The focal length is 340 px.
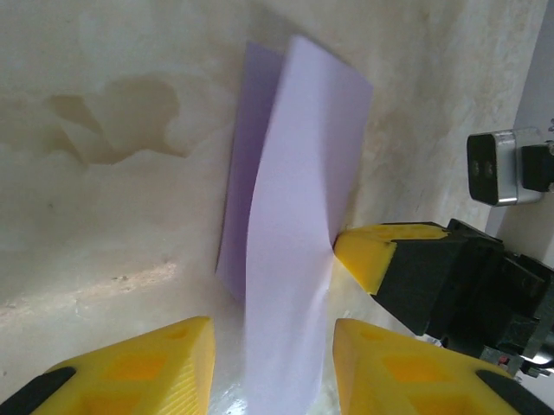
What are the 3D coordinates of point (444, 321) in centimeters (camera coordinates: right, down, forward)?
(9.6, 6.2, 18.8)

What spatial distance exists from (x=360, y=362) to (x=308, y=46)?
0.137m

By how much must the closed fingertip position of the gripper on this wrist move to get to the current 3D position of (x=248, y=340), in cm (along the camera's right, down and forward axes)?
(-1.3, 3.4, 8.4)

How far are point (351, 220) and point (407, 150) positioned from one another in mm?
82

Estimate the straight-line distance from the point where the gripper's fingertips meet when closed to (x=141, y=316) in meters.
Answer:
0.062

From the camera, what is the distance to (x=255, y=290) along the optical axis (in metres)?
0.170

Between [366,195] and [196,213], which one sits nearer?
[196,213]

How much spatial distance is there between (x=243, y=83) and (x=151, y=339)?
0.331 feet

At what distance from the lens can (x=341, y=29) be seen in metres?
0.171

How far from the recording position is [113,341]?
124 millimetres

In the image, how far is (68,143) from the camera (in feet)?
0.319

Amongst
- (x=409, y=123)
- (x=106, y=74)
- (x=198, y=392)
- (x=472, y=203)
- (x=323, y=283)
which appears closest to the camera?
(x=198, y=392)

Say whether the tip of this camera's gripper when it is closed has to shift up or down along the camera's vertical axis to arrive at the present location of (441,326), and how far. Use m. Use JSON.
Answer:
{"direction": "down", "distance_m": 0.031}

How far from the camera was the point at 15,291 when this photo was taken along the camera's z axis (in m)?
0.097

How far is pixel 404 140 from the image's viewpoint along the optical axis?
0.255 meters

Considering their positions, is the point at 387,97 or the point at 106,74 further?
the point at 387,97

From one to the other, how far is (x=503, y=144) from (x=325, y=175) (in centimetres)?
9.4

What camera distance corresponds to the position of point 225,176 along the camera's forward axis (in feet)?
0.465

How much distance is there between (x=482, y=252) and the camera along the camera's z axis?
18.0 cm

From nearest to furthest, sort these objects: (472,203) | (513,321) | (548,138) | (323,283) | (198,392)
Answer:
1. (198,392)
2. (513,321)
3. (323,283)
4. (472,203)
5. (548,138)

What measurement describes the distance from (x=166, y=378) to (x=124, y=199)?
6.9cm

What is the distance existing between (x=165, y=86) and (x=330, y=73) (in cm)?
8.9

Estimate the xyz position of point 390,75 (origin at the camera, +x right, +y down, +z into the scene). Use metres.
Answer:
(0.076, -0.086, 0.216)

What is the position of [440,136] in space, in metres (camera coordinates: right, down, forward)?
(0.152, -0.067, 0.305)

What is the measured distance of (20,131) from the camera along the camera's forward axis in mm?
89

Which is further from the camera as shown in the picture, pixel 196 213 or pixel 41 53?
pixel 196 213

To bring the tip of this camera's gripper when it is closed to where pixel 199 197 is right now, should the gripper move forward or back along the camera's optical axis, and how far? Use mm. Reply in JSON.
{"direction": "forward", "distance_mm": 41}
